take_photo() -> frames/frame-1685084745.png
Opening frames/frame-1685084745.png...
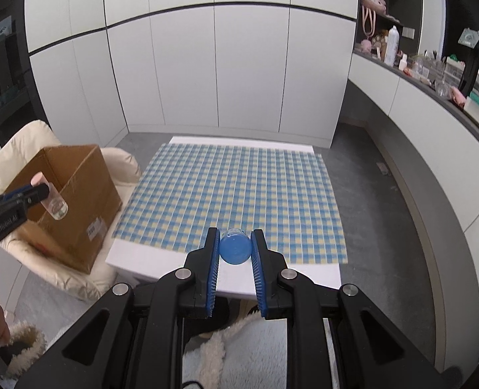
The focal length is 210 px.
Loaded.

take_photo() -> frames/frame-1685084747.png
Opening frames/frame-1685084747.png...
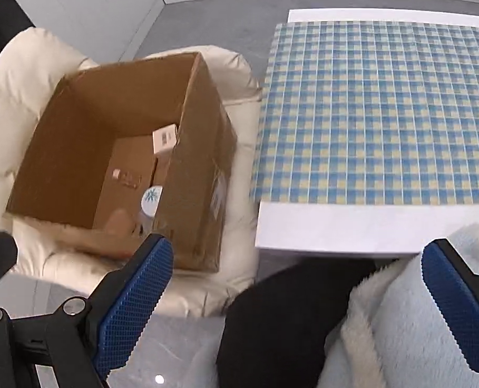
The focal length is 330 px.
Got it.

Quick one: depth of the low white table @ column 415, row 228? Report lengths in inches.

17.0 inches

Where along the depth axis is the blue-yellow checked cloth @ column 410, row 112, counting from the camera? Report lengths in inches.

19.5 inches

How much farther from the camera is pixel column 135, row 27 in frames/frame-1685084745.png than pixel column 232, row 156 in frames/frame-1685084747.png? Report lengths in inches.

14.0 inches

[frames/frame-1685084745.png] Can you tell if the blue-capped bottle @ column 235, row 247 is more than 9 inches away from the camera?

no

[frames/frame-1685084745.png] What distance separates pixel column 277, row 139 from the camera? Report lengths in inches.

61.5 inches

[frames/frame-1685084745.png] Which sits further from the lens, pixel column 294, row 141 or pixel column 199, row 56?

pixel column 294, row 141

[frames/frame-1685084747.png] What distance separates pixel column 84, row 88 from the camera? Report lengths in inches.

21.5 inches

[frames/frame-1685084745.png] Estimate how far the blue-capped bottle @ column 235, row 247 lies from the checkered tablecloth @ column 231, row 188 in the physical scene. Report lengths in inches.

18.5 inches

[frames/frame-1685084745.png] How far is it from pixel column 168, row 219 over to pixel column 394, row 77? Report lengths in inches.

39.7 inches

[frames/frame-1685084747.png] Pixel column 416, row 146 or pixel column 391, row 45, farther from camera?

pixel column 391, row 45

